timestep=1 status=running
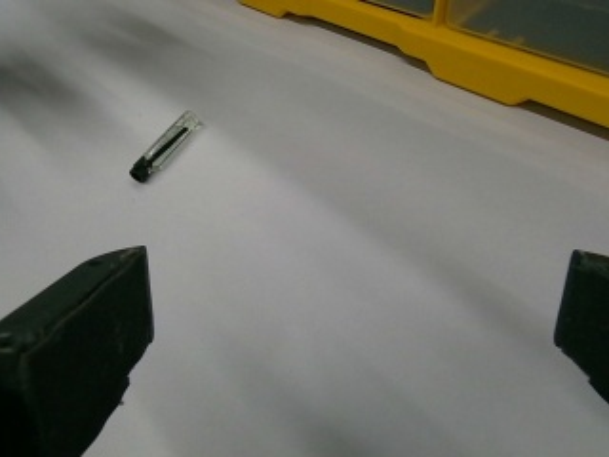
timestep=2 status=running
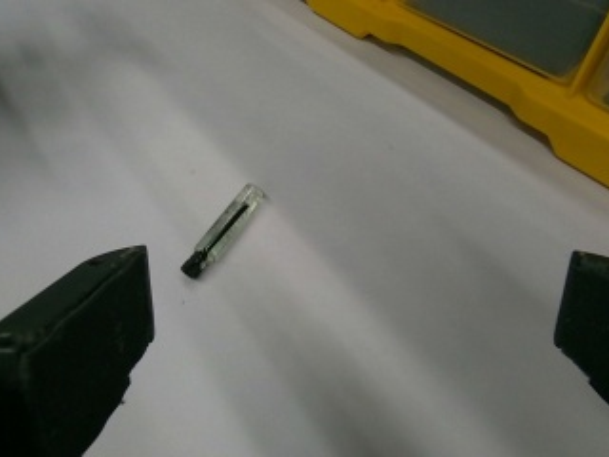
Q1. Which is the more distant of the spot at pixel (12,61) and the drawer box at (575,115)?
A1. the spot at pixel (12,61)

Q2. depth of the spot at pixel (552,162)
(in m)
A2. 0.20 m

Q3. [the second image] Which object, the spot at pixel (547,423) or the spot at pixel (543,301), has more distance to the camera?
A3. the spot at pixel (543,301)

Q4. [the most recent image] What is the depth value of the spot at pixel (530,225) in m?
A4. 0.18 m

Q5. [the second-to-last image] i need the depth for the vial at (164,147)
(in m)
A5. 0.23 m

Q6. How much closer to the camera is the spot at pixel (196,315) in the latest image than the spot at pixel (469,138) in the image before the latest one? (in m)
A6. 0.03 m

